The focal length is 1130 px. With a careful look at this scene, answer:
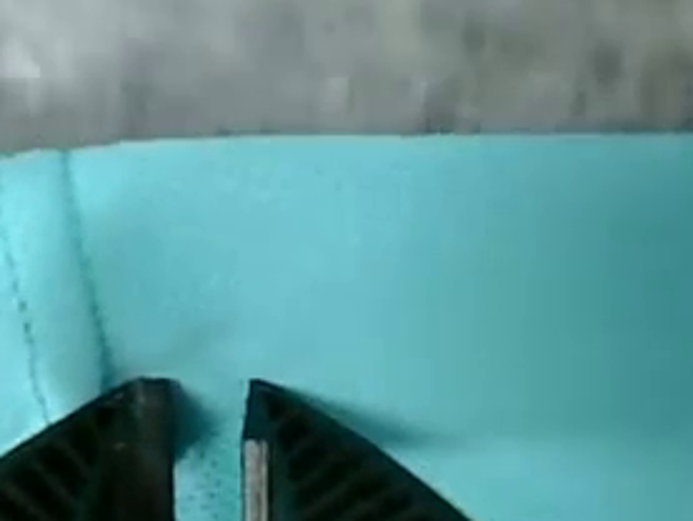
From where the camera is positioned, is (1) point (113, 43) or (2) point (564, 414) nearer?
(1) point (113, 43)

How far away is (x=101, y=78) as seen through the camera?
0.353 feet

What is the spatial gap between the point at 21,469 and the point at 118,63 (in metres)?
0.040

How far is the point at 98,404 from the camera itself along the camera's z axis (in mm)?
115

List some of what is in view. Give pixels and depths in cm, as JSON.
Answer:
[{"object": "teal shirt", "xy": [566, 366], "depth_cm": 12.6}]

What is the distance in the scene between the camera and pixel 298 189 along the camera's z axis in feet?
0.369

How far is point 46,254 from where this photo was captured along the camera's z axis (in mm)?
111

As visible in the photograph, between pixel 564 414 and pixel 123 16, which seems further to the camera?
pixel 564 414

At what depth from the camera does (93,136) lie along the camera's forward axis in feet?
0.360

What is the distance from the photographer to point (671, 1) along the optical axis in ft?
0.365

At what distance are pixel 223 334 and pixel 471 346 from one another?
2.7 cm

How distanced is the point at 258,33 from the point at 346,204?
0.019 meters

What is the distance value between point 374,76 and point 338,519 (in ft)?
0.138

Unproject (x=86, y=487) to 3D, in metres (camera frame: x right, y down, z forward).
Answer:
(-0.025, 0.022, 0.109)

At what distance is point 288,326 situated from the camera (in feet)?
0.384

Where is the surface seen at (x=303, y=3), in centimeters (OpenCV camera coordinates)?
(-0.4, -2.4, 10.7)

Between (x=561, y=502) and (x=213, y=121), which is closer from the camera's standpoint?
(x=213, y=121)

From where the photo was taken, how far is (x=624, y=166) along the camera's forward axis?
11.7 cm
